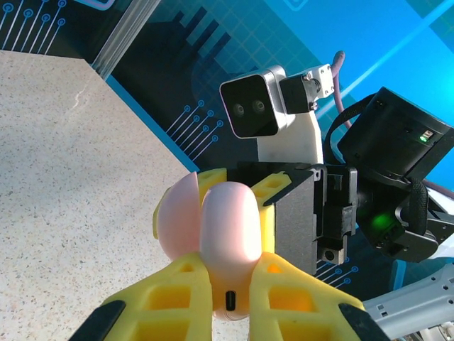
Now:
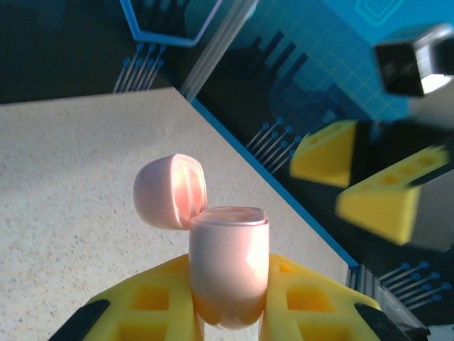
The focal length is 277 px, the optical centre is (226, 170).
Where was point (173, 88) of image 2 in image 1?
[83, 60]
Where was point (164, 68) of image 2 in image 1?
[69, 31]
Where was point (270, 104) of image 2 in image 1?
[192, 85]
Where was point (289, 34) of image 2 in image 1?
[212, 11]
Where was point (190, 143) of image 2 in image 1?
[95, 118]
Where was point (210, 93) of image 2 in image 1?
[128, 70]
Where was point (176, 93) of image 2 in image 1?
[86, 65]
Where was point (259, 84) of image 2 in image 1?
[180, 63]
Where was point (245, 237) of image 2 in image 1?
moved
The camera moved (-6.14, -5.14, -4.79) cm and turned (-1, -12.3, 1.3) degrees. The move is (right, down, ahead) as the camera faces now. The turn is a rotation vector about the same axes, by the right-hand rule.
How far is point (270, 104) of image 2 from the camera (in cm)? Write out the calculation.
In image 1: (192, 85)
Lens distortion: small
Corrected for the turn = (192, 85) rotated by (1, 12.3, -1.3) degrees = (250, 80)
Disparity in y = 80 − 104 = -24 px
Pixels from centre = 80 − 170 = -90 px
Depth = (focal length × move down − pixels from centre × move ahead) / disparity = (277 × (-5.14) − (-90) × (-4.79)) / (-24) = (-1423.78 − 431.1) / (-24) = -1854.88 / (-24) = 77.3 cm
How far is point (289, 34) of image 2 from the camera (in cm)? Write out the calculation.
In image 1: (212, 11)
Lens distortion: small
Corrected for the turn = (212, 11) rotated by (1, 12.3, -1.3) degrees = (268, 2)
Disparity in y = 2 − 34 = -32 px
Pixels from centre = 2 − 170 = -168 px
Depth = (focal length × move down − pixels from centre × move ahead) / disparity = (277 × (-5.14) − (-168) × (-4.79)) / (-32) = (-1423.78 − 804.72) / (-32) = -2228.5 / (-32) = 69.6 cm
